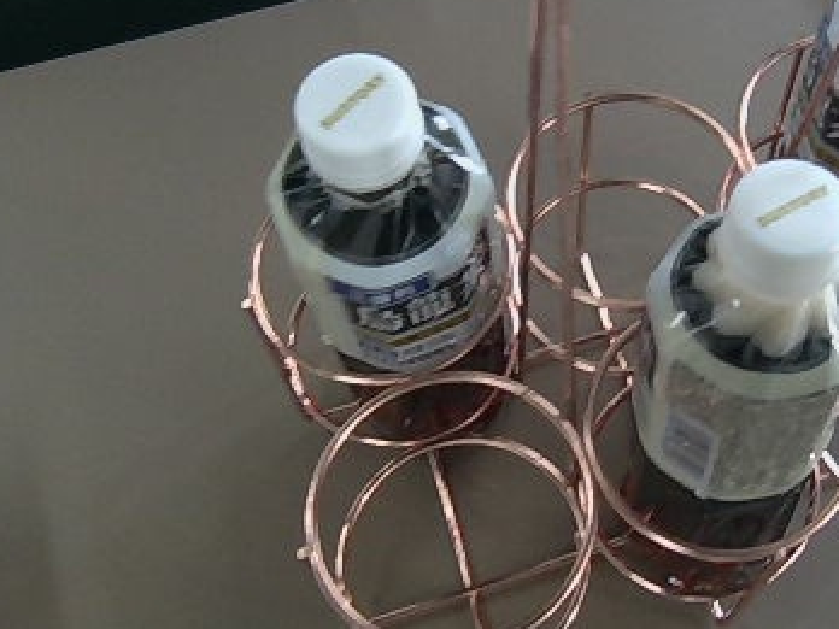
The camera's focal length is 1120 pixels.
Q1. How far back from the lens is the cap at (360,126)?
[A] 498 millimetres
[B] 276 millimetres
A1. B

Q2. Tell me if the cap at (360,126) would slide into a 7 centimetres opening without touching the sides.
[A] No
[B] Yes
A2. B

